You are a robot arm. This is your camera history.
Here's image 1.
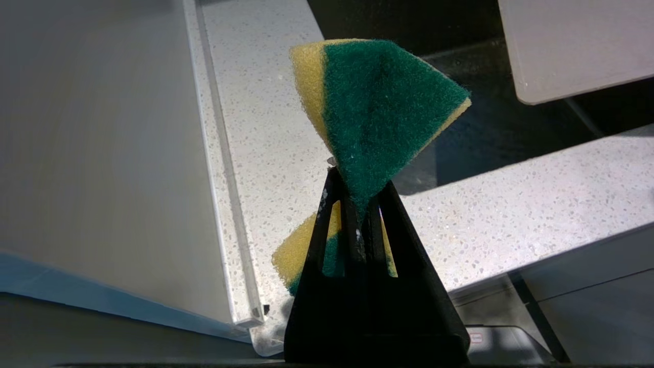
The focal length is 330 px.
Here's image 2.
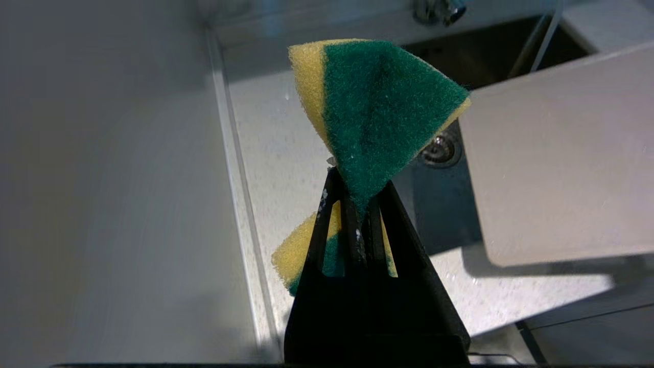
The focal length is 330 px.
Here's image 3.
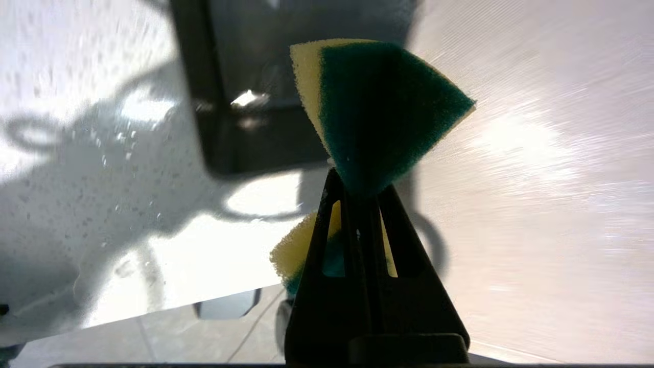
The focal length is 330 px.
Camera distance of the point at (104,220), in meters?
0.231 meters
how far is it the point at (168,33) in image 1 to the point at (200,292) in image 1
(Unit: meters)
0.278 meters
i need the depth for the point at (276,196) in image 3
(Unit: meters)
0.259 meters
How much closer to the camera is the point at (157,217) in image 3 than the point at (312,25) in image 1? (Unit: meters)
0.244 meters
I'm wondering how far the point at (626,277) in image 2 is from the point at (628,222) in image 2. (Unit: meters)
0.143 meters
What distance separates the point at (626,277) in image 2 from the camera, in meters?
0.390 meters
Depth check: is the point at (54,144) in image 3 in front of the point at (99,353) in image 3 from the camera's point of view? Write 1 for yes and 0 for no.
1
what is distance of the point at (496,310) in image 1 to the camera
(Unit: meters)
0.920 meters
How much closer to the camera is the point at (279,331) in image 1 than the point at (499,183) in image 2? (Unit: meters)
0.081 meters
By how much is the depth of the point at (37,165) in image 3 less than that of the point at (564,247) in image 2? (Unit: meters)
0.104 meters
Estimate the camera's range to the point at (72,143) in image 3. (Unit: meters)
0.210 meters
